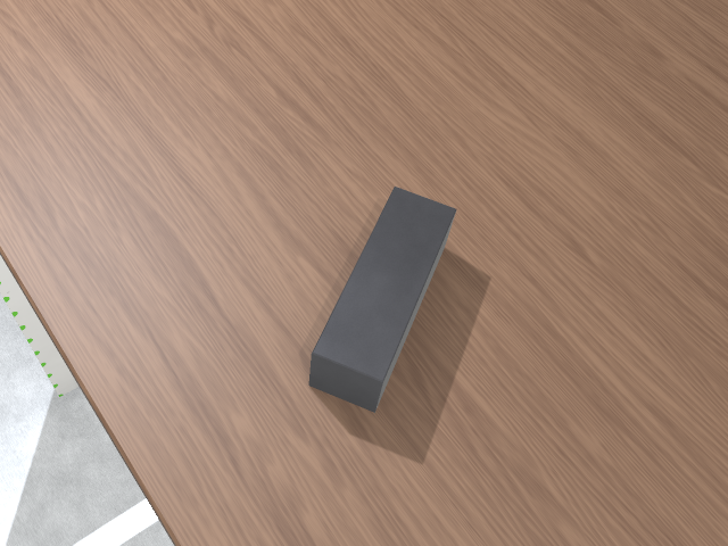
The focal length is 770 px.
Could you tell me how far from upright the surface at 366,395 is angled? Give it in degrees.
0°
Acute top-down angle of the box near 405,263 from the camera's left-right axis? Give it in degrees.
68°
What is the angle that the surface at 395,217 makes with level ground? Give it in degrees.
0°
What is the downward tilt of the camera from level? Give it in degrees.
56°
